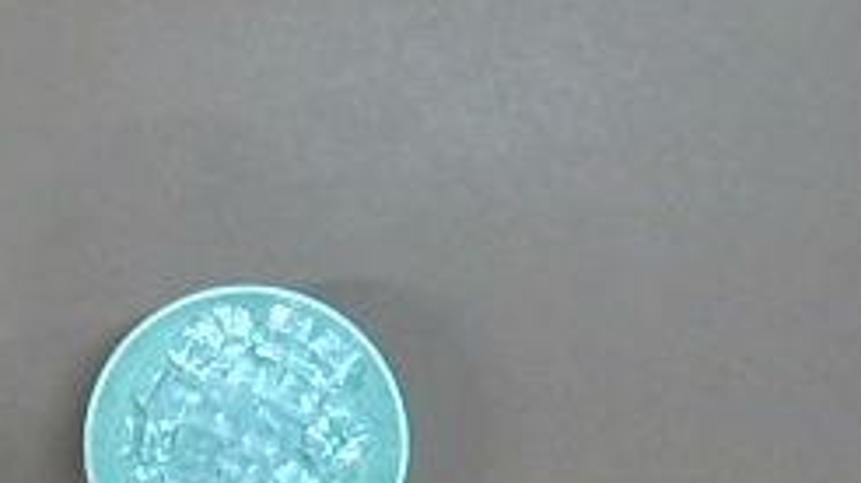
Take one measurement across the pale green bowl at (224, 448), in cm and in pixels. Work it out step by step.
Physical span ≈ 13.7 cm
Edge pixels: (85, 448), (411, 448)
Span in the image = 411 - 85 = 326 px
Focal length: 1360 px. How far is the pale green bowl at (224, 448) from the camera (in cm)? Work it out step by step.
Distance from the camera = focal length * physical span / span in the image = 1360 * 13.7 / 326 = 57.2 cm
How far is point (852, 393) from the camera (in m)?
0.623
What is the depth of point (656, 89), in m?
0.601
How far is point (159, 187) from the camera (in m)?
0.600
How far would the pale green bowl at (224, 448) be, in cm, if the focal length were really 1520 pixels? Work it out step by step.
Distance from the camera = focal length * physical span / span in the image = 1520 * 13.7 / 326 = 63.9 cm
